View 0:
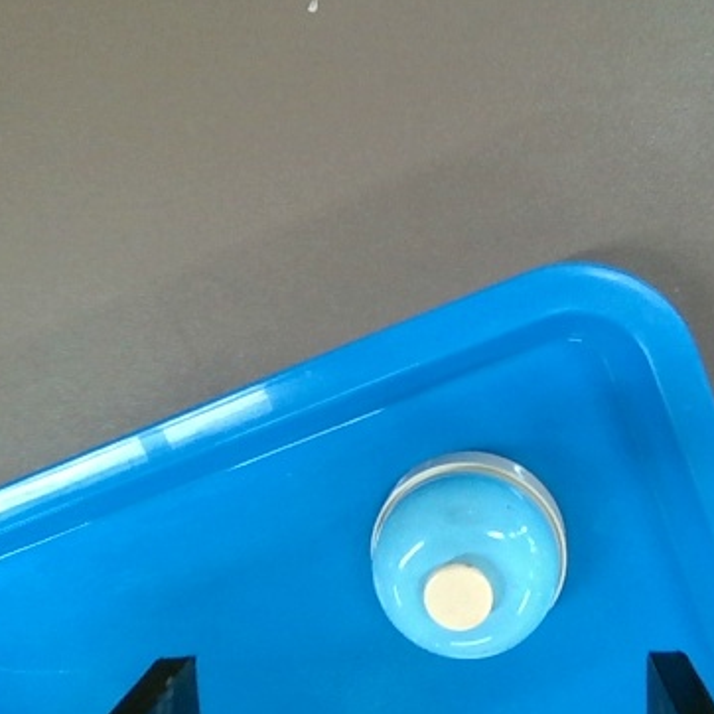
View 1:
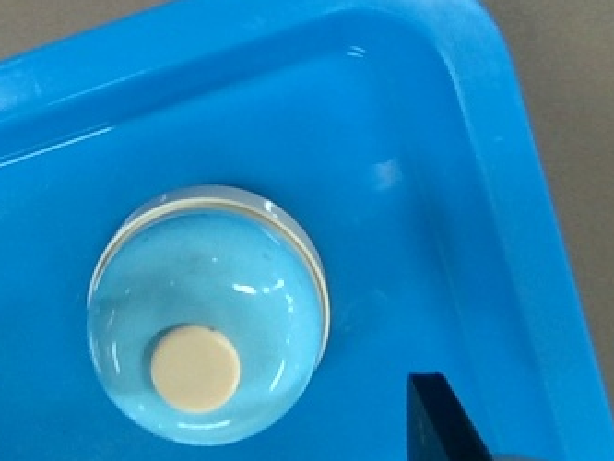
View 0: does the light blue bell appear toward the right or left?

right

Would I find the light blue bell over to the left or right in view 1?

left

